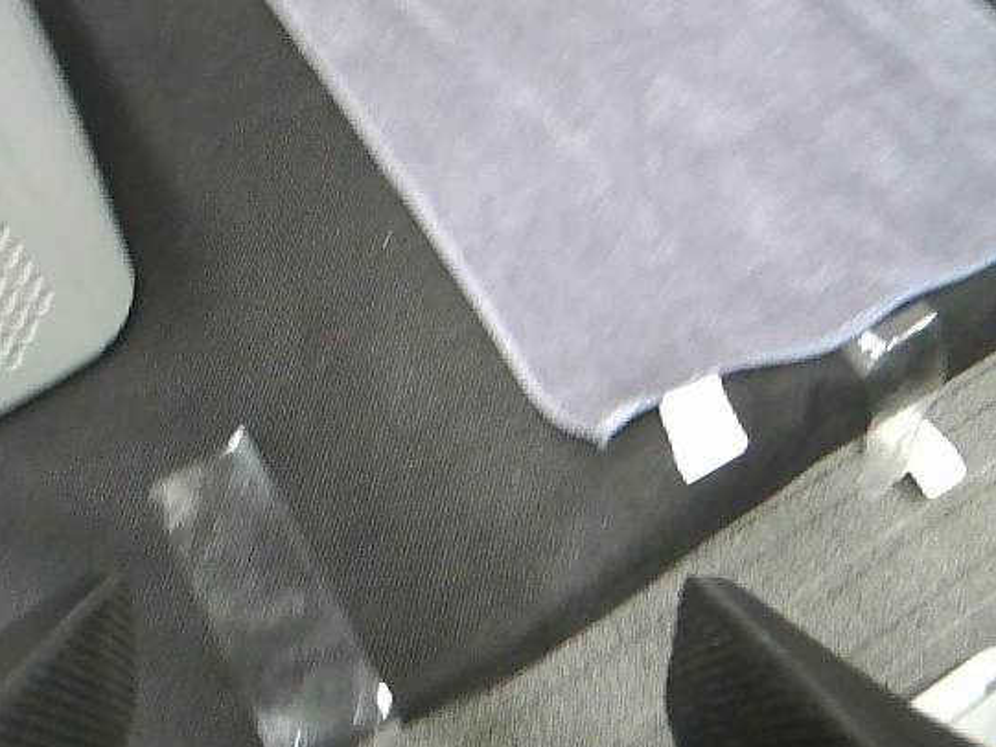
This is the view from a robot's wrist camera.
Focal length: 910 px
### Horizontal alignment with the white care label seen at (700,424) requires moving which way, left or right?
The side of the gripper that the white care label seen at (700,424) is on is the right.

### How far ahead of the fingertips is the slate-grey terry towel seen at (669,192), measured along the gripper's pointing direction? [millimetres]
Depth-wise, along the approach, the slate-grey terry towel seen at (669,192) lies in front of the fingers by 338 millimetres.

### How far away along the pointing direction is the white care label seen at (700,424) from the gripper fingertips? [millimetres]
Moving straight along its axis, the tool tip reaches the level of the white care label seen at (700,424) after 246 millimetres.

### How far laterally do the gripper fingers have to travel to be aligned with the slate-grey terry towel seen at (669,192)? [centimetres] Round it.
The off-center distance of the slate-grey terry towel seen at (669,192) from the gripper centerline is 13 centimetres right.

